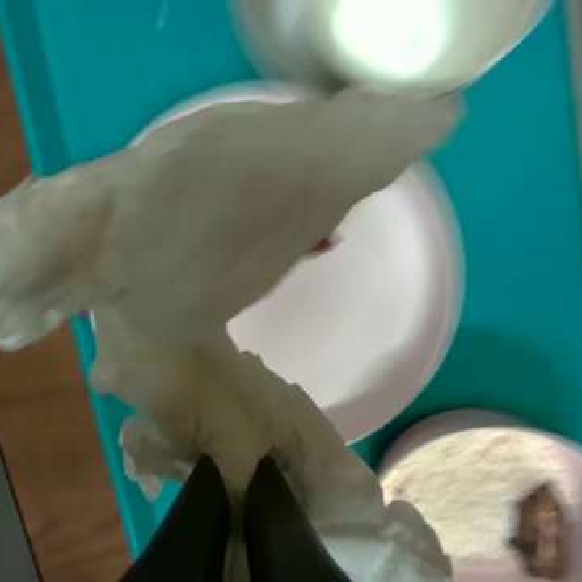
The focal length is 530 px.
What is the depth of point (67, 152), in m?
0.290
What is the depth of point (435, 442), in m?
0.260
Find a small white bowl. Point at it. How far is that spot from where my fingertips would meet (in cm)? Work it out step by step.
Where the fingertips would meet: pixel (233, 481), depth ≈ 9.5 cm
Small white bowl: pixel (348, 330), depth ≈ 27.9 cm
Forward = object depth - fingertip depth = 27.9 - 9.5 = 18.4 cm
Right of the fingertips ≈ 6.1 cm
Down from the fingertips ≈ -1.3 cm
Straight-line distance = sqrt(forward^2 + right^2 + down^2) = sqrt(18.4^2 + 6.1^2 + (-1.3)^2) = 19.4 cm
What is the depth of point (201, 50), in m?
0.266
